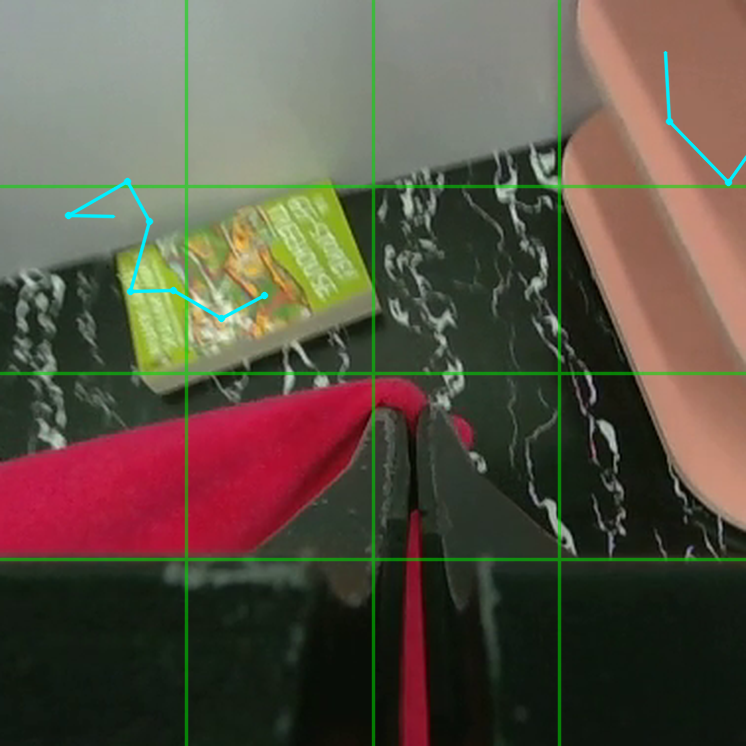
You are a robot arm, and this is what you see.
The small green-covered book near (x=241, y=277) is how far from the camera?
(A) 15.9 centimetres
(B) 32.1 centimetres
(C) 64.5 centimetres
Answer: (C)
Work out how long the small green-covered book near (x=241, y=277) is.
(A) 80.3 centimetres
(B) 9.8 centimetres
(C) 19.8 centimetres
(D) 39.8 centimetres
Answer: (C)
